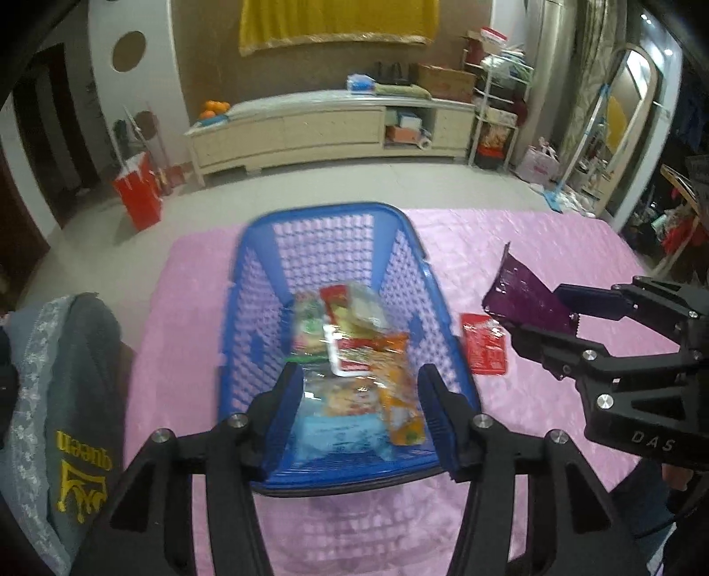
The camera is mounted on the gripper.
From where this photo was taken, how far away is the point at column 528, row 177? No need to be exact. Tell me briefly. Its depth is about 1472 millimetres.
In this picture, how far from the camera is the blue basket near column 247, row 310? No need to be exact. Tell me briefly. I'd estimate 237 millimetres.
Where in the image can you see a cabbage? I'd need a view that shows the cabbage, and this one doesn't.
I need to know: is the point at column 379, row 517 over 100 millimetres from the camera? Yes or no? Yes
